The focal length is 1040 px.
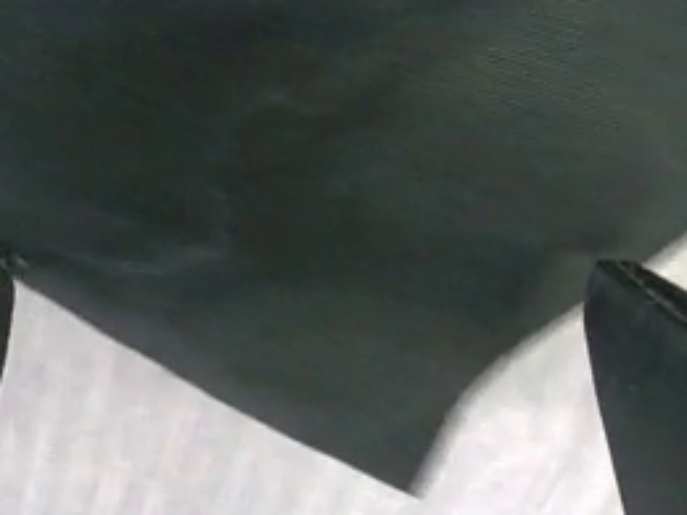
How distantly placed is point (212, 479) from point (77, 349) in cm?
3.8

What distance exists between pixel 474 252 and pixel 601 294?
0.025m

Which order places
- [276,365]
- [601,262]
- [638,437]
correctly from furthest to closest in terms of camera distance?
[276,365], [601,262], [638,437]

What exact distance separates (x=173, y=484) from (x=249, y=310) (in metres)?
0.045

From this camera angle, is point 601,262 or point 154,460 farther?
point 154,460

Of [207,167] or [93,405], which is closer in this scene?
[207,167]

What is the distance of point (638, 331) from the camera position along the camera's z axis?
13.2 centimetres

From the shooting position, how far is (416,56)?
0.478ft

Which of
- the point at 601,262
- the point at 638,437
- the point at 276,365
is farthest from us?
the point at 276,365

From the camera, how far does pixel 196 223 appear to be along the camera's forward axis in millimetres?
161

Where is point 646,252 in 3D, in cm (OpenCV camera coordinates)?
(4.8, -0.1, 16.7)

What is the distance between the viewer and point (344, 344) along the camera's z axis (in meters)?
0.177

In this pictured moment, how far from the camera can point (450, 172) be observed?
15.7cm

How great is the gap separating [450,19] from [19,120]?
6.5 cm

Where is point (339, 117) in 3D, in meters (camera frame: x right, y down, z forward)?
(-0.001, -0.021, 0.150)

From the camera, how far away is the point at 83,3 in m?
0.141

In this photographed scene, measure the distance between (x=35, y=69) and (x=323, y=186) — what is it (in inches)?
1.79

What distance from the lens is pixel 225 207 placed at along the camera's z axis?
6.28 inches

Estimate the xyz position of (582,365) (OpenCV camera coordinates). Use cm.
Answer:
(4.1, 1.8, 18.2)

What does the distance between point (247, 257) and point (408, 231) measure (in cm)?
2.6

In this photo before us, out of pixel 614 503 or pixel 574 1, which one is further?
pixel 614 503

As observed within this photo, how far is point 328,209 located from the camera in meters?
0.160

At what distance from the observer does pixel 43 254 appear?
16.6 cm
